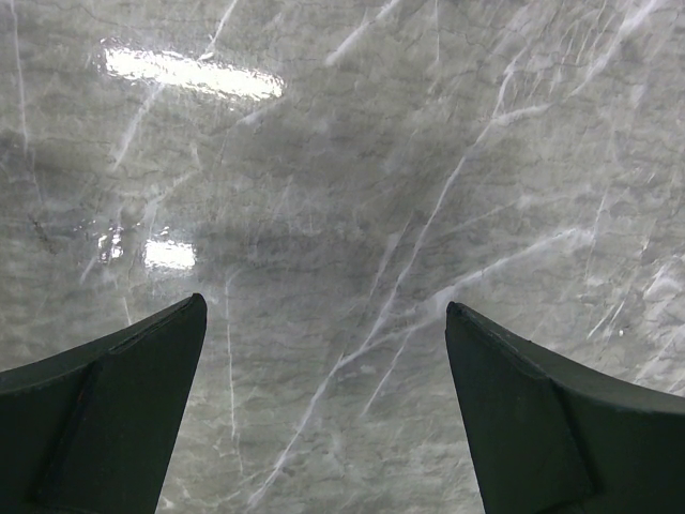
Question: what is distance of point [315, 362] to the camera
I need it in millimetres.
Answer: 225

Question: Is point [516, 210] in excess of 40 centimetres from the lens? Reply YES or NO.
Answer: NO.

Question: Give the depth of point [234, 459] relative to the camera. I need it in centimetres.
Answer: 23.7

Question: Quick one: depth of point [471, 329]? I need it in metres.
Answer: 0.120

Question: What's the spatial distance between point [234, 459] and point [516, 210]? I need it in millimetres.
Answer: 207

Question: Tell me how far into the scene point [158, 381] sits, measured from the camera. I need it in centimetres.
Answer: 11.3

